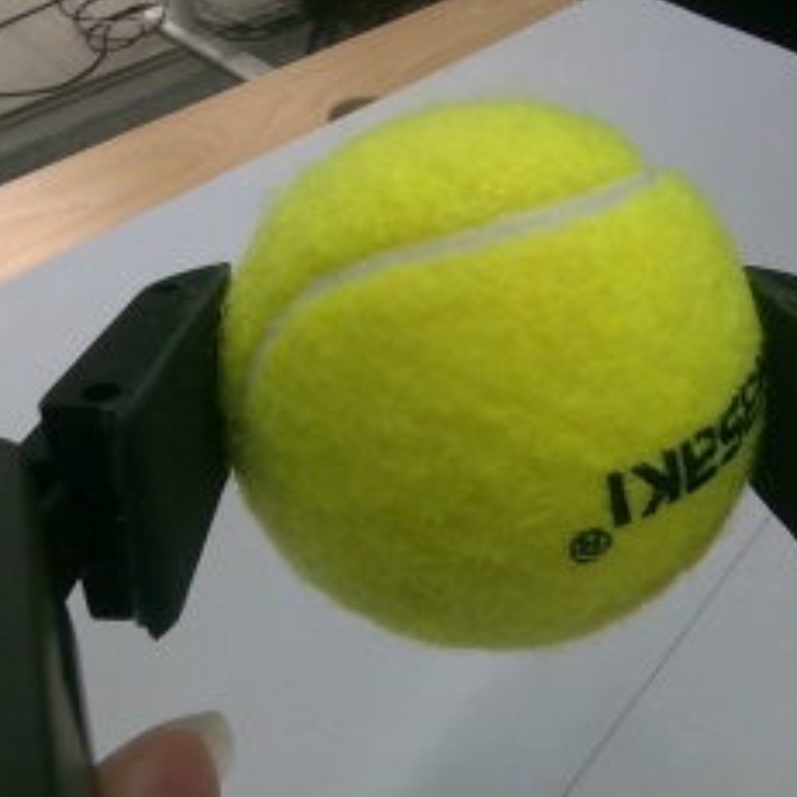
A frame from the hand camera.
Teleop here, how wide is the tennis ball so I can set the jaws? Measure in millimetres. Return JSON.
=> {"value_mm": 66}
